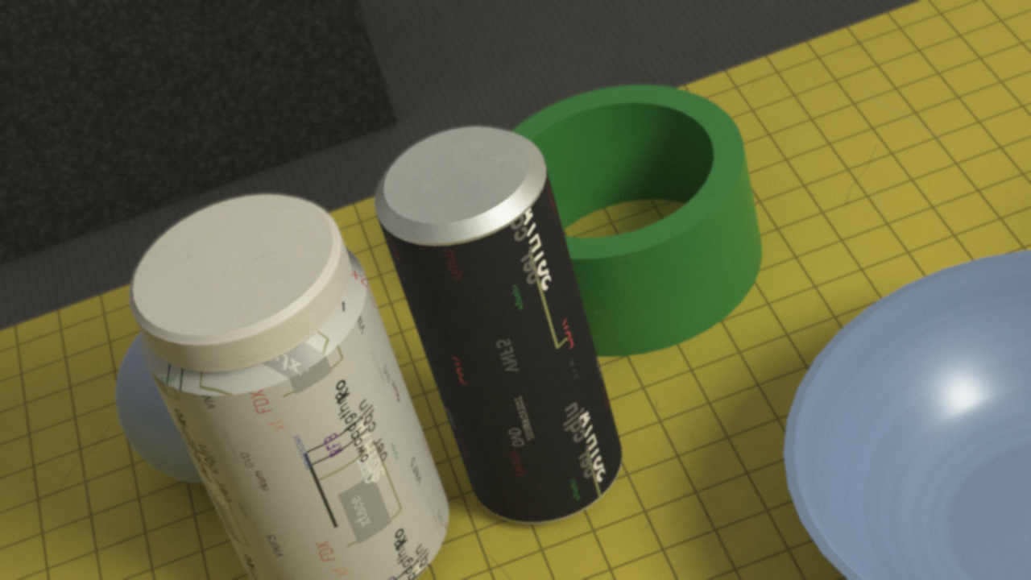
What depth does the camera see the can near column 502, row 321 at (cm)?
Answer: Approximately 59.7 centimetres
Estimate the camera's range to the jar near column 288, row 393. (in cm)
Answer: Approximately 58.0 centimetres
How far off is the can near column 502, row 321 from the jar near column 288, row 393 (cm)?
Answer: Approximately 6.8 centimetres
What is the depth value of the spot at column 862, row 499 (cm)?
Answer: Approximately 61.6 centimetres
